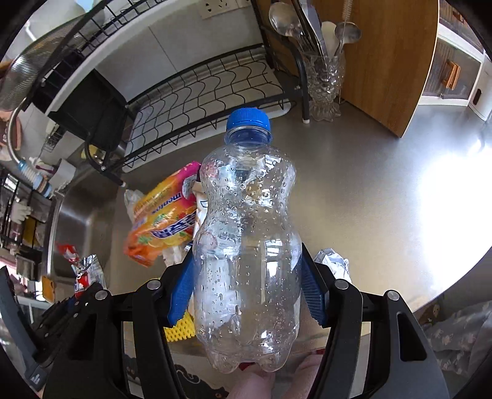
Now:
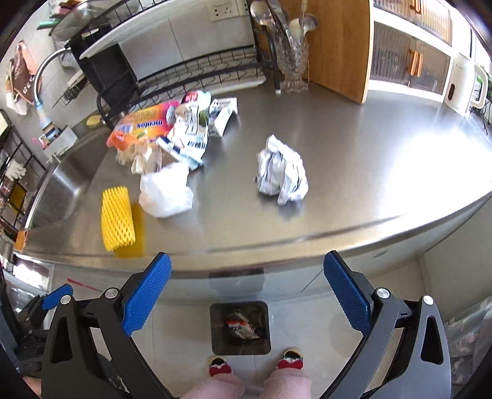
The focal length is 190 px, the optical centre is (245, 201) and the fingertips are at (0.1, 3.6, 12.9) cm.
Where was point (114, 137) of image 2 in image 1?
[131, 250]
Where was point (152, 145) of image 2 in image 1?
[178, 241]
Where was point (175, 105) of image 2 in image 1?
[190, 176]
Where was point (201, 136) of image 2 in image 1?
[232, 224]
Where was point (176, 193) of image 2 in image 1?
[220, 305]
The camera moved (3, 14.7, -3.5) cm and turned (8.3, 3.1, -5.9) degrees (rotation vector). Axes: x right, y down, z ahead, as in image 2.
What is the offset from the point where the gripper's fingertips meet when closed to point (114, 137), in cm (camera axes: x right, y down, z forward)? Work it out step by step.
Same point in image 1: (131, 250)
Lens distortion: too large to triangulate
Depth by eye ~ 17.9 cm
Right of the camera ~ -15.8 cm
Down from the camera ~ -7.7 cm
Offset = (right, down, depth) - fingertips = (-15.8, -7.7, 17.9) - (0.1, 3.6, 12.9) = (-15.9, -11.3, 5.0) cm
Between the fingers? no
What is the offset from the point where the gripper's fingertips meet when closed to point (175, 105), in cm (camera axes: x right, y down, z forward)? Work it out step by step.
Same point in image 1: (190, 176)
Lens distortion: too large to triangulate
Depth by eye ~ 26.3 cm
Right of the camera ~ -11.4 cm
Down from the camera ~ -15.6 cm
Offset = (right, down, depth) - fingertips = (-11.4, -15.6, 26.3) - (0.1, 3.6, 12.9) = (-11.5, -19.2, 13.4) cm
Between the fingers? no
